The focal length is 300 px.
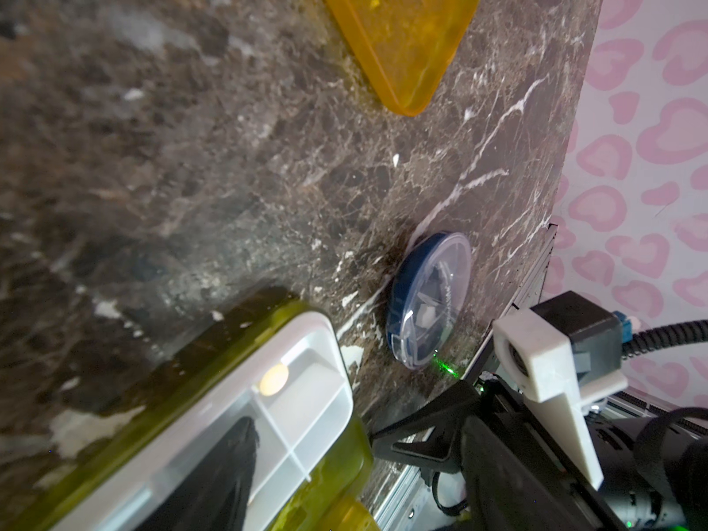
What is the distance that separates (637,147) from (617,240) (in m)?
0.137

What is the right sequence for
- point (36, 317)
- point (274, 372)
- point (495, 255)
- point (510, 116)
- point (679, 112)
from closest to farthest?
point (36, 317)
point (274, 372)
point (510, 116)
point (495, 255)
point (679, 112)

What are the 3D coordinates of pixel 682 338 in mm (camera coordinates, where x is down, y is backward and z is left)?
(34, -144, -161)

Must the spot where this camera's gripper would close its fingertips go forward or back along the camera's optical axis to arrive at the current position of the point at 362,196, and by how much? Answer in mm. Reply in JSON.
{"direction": "forward", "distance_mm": 25}

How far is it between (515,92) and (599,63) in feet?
0.983

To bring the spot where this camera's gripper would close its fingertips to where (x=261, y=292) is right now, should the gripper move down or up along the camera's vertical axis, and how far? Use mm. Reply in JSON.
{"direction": "up", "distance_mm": 42}

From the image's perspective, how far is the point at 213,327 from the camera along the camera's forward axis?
3.49 inches

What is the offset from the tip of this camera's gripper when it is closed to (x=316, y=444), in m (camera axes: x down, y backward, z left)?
(0.014, -0.020, 0.016)

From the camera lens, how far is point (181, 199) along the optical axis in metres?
0.073

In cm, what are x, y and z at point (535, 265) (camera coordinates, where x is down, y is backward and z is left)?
(0.0, -46.5, -28.6)

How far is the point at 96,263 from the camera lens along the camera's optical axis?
0.064 m

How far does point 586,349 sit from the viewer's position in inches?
5.17

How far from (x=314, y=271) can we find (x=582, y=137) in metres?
0.505

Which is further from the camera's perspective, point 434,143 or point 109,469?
point 434,143

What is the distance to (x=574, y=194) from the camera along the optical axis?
1.556 ft

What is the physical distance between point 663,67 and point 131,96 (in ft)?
1.759

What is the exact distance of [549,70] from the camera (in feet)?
0.803

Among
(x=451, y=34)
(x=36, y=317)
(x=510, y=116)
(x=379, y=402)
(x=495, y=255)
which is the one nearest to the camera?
(x=36, y=317)

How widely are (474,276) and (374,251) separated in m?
0.154

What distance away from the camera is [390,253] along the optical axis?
148 mm

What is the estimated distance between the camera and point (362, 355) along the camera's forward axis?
15.7 centimetres

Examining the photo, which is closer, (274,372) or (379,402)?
(274,372)

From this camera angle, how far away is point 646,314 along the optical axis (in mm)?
489

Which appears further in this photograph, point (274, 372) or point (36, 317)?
point (274, 372)

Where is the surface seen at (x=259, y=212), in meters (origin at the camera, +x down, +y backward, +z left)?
(-0.015, -0.089, 0.028)

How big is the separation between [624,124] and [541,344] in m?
0.437

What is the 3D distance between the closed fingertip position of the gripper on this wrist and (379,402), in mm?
102
